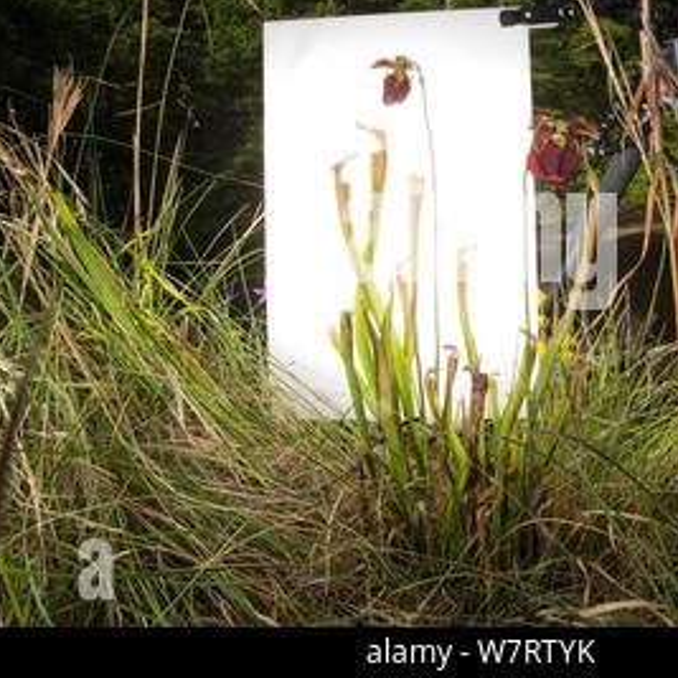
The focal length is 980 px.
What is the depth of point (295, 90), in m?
0.94
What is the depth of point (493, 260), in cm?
94.2
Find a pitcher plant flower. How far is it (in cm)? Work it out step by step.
Position in the image: (557, 146)
Opposite edges: (537, 176), (580, 118)
Size in the image = √((580 − 537)² + (176 − 118)²) = 72 px
True size ≈ 6.8 cm
Distance from the camera = focal length × true size ÷ size in the image = 980 × 6.8 ÷ 72 = 92.6 cm
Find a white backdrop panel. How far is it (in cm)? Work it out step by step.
Position in the image: (468, 179)
Opposite edges: (346, 407), (402, 16)
Size in the image = √((402 − 346)² + (407 − 16)²) = 395 px
True size ≈ 38.0 cm
Distance from the camera = focal length × true size ÷ size in the image = 980 × 38.0 ÷ 395 = 94.3 cm
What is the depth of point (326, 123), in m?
0.95
